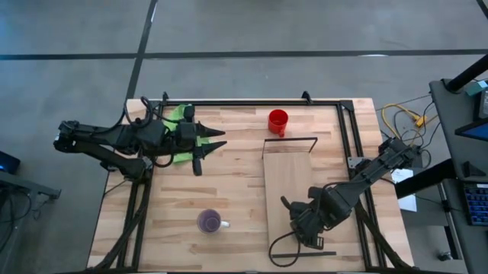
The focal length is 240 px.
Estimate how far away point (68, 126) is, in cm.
64.6
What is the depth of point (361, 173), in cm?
59.4
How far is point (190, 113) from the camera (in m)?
0.641
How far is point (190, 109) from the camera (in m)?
0.647
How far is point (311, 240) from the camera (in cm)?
68.9
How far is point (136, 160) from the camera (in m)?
0.897
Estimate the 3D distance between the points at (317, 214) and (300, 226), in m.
0.055
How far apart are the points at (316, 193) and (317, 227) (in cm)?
16.4
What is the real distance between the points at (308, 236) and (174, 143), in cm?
40.4
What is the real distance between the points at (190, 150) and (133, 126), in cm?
15.1
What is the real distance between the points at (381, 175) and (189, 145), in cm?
47.5
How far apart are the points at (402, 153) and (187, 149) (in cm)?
56.8
